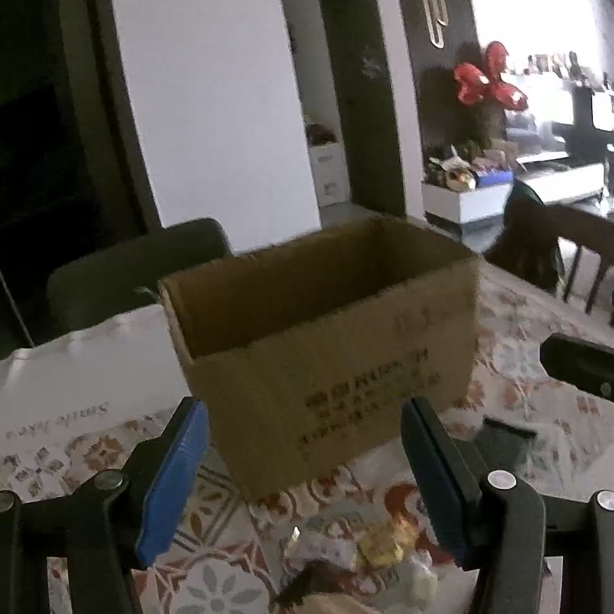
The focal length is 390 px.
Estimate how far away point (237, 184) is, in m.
1.368
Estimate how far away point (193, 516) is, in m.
0.283
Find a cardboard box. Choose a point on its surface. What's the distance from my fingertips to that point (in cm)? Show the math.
Where the fingertips would meet: pixel (303, 406), depth ~ 13.1 cm
Cardboard box: pixel (303, 343), depth ~ 23.6 cm
Ahead = object depth - fingertip depth = 23.6 - 13.1 = 10.5 cm
Right of the fingertips ~ 0.0 cm
Down from the fingertips ~ -1.1 cm
Straight-line distance = sqrt(ahead**2 + right**2 + down**2) = sqrt(10.5**2 + 0.0**2 + (-1.1)**2) = 10.6 cm
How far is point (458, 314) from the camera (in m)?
0.286
